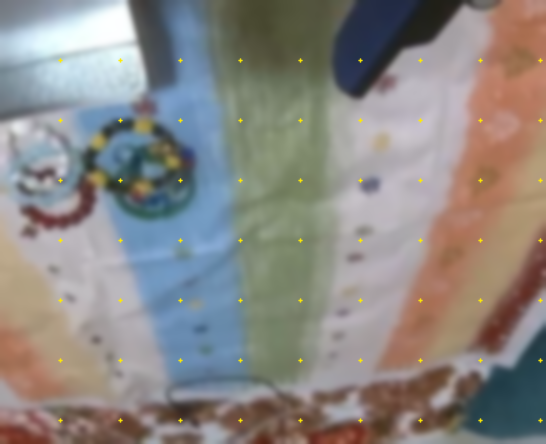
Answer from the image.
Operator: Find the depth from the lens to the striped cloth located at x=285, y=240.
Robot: Roughly 19.3 inches.
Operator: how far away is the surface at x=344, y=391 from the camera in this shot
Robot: Roughly 33.1 inches.
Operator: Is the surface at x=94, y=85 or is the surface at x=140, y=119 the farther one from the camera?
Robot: The surface at x=140, y=119.
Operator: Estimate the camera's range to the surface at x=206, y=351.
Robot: Roughly 25.9 inches.
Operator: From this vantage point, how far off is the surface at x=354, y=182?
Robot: Roughly 17.3 inches.
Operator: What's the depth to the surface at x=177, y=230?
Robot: Roughly 17.9 inches.
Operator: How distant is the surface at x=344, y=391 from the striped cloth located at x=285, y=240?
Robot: Roughly 18.6 inches.
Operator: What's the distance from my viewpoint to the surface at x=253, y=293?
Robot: Roughly 22.0 inches.
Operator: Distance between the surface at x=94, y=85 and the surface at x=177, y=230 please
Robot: Roughly 8.3 inches.
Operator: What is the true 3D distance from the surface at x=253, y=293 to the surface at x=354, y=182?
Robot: Roughly 7.7 inches.
